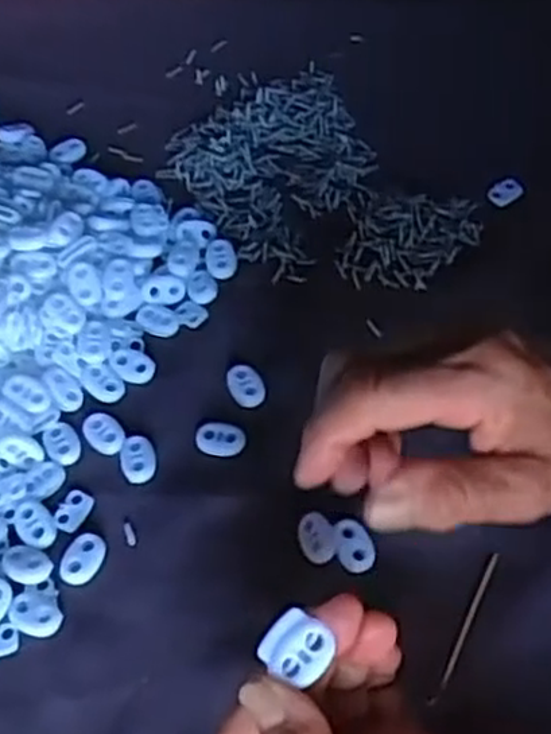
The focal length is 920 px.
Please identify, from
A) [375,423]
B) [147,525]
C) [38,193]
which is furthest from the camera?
[38,193]

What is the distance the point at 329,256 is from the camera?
18.75 inches

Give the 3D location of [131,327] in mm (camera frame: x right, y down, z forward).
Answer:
(-71, -19, 451)

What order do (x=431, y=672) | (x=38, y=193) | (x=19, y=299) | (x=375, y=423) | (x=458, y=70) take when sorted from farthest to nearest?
(x=458, y=70), (x=38, y=193), (x=19, y=299), (x=431, y=672), (x=375, y=423)

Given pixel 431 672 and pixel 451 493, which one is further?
pixel 431 672

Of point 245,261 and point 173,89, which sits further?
point 173,89

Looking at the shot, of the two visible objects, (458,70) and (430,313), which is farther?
(458,70)

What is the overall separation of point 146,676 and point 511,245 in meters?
0.28

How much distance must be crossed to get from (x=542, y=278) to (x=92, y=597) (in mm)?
263

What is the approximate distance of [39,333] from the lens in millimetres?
435

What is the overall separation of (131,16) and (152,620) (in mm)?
395

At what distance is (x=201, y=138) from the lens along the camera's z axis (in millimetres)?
522

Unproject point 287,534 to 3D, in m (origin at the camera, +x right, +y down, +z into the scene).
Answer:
(0.005, 0.070, 0.388)

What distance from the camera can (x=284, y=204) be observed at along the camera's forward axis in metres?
0.50

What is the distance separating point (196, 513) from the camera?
398 mm

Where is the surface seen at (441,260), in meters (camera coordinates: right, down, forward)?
(0.085, -0.055, 0.474)

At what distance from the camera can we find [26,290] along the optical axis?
441 mm

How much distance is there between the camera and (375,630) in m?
0.28

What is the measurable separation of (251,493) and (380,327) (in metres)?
0.11

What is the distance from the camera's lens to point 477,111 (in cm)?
70.8

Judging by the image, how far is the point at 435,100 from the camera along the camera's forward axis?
693mm

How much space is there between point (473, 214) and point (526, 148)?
289 millimetres

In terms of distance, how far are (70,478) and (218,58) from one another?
11.75 inches
